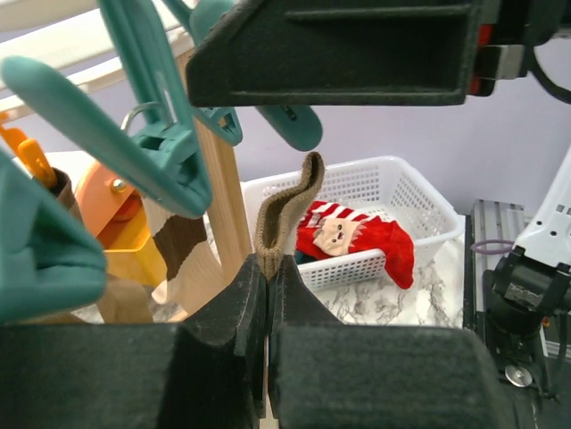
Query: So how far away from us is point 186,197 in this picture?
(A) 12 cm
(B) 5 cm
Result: (A) 12 cm
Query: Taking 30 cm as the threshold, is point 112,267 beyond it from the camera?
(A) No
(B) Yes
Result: (B) Yes
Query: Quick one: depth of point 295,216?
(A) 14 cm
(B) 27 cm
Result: (A) 14 cm
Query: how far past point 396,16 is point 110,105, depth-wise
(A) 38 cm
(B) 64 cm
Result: (B) 64 cm
